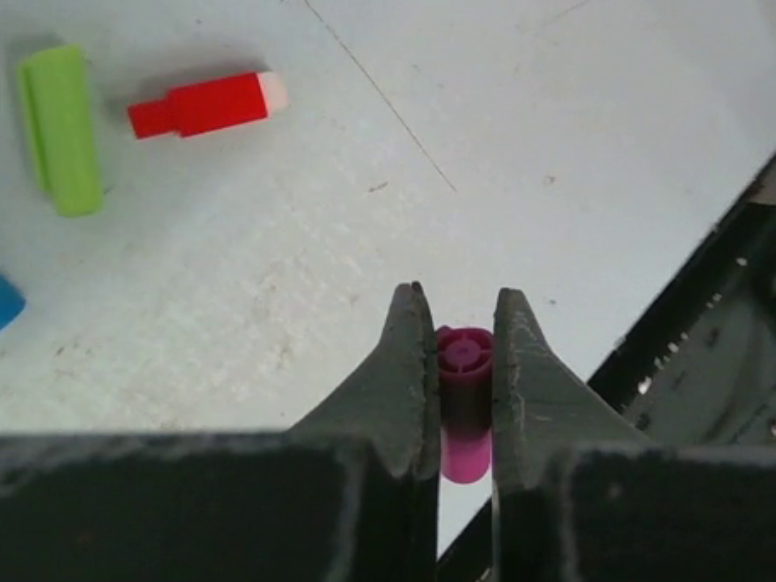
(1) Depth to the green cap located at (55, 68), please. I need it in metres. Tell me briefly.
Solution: Depth: 0.174 meters.
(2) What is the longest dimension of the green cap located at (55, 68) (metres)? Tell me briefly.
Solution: 0.040 meters.
